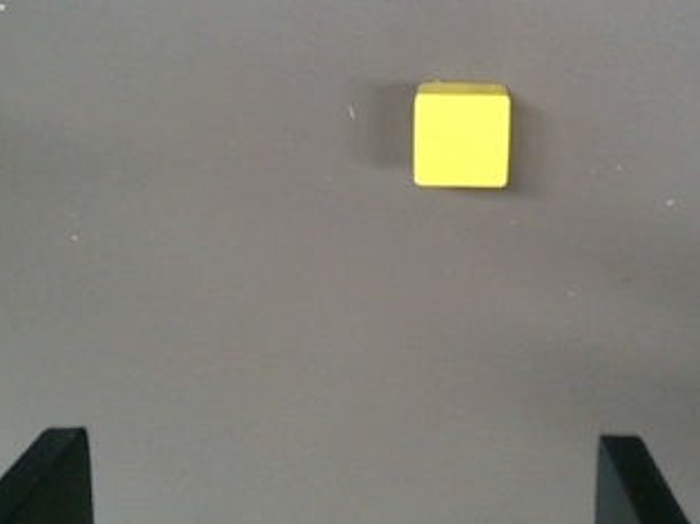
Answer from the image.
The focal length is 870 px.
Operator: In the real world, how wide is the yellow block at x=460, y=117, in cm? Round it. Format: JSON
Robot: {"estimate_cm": 5}
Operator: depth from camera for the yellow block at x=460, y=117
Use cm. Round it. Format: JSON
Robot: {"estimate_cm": 46}
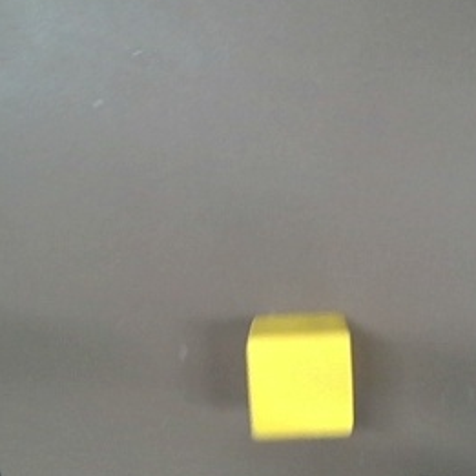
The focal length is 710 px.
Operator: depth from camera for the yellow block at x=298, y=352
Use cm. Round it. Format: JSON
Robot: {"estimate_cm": 34}
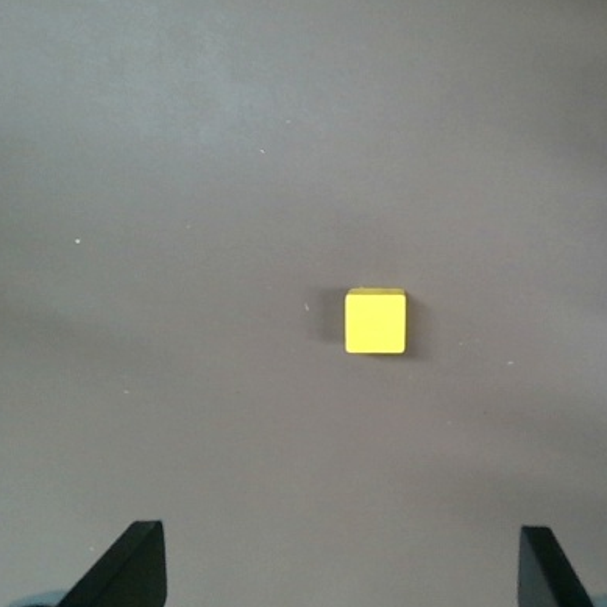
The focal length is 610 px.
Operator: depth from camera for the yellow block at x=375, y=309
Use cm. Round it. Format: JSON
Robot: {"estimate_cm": 51}
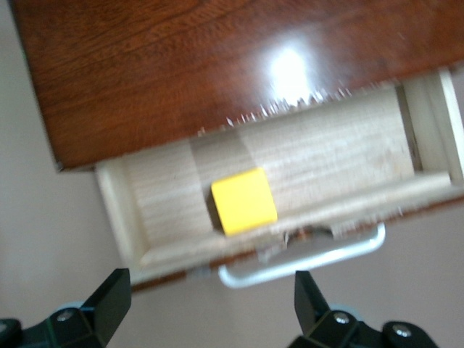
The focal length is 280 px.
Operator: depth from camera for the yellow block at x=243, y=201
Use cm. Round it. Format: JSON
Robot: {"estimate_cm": 25}
